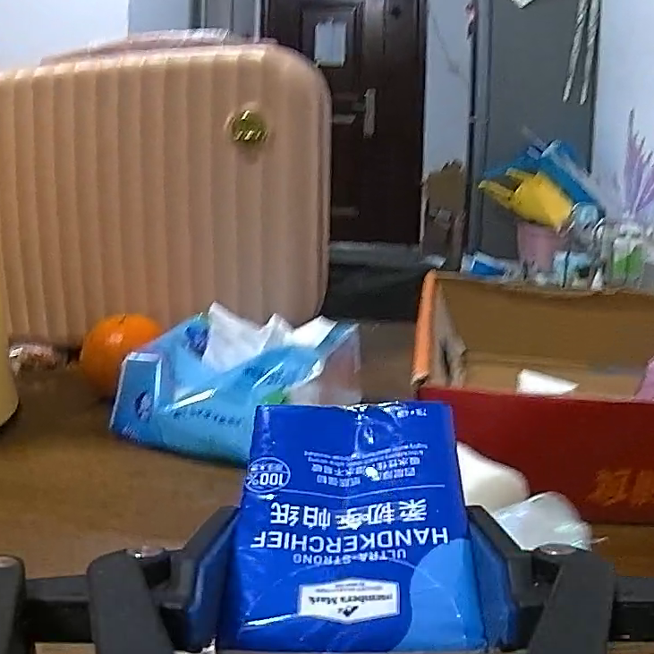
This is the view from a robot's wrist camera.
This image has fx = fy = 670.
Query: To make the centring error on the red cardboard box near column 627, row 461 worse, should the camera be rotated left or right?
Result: left
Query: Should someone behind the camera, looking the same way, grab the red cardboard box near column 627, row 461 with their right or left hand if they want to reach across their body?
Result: left
